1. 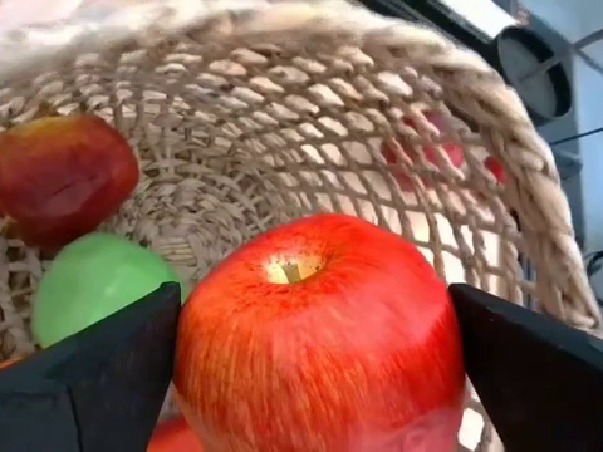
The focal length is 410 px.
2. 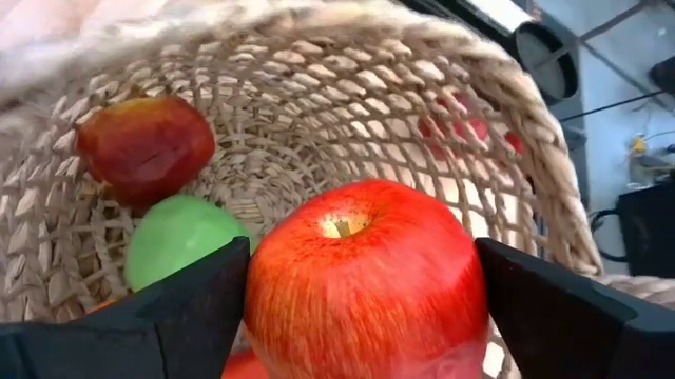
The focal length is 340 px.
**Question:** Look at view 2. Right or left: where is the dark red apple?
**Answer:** left

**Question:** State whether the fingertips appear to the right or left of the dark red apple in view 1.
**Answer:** right

